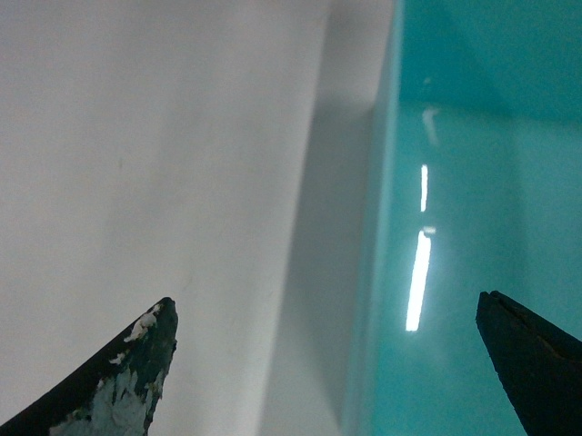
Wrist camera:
**Question:** Pixel [239, 356] or pixel [353, 157]: which one is nearer the camera?
**Answer:** pixel [239, 356]

